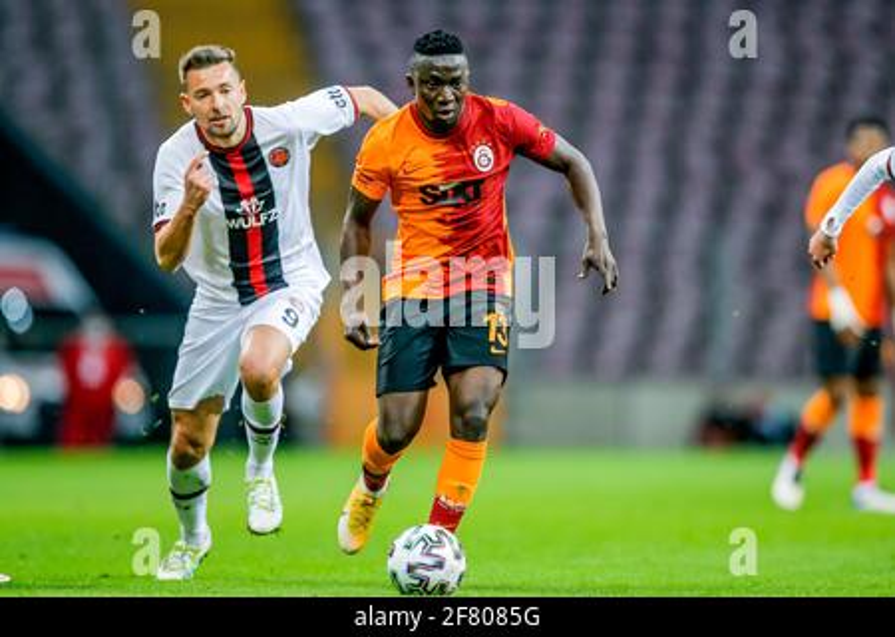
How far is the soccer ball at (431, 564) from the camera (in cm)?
1453.1
